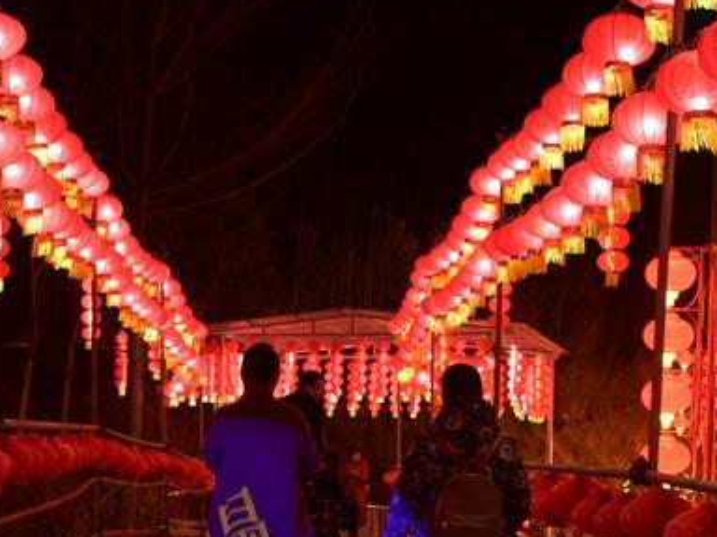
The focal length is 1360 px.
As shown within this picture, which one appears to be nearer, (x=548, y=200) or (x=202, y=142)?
(x=548, y=200)

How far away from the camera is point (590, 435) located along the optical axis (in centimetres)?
3314

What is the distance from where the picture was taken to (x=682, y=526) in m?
5.72

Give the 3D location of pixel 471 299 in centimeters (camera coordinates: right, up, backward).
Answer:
(160, -44, -1915)

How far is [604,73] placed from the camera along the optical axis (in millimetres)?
10921

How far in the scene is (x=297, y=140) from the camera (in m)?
25.2

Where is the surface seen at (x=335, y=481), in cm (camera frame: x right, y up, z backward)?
(-11, -105, -662)

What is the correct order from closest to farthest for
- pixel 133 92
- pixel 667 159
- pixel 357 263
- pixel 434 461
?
pixel 434 461, pixel 667 159, pixel 133 92, pixel 357 263

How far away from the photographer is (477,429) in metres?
5.71

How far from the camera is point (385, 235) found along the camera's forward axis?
35557 millimetres

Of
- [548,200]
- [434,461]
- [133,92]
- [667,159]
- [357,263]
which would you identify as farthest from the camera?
[357,263]

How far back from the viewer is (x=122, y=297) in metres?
18.9

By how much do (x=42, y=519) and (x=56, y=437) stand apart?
25.0 feet

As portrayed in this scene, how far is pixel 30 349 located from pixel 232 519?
9.67 metres

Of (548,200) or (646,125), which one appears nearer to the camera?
(646,125)

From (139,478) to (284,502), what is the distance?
9.36 m

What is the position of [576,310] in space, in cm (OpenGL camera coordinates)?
(570, -110, -3547)

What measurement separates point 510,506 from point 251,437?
3.81 ft

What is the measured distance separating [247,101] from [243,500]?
21.2 m

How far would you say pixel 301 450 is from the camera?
5.83 meters

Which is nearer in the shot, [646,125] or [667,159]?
[667,159]

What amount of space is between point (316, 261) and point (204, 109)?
36.2 ft

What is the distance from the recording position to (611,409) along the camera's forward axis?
3362cm
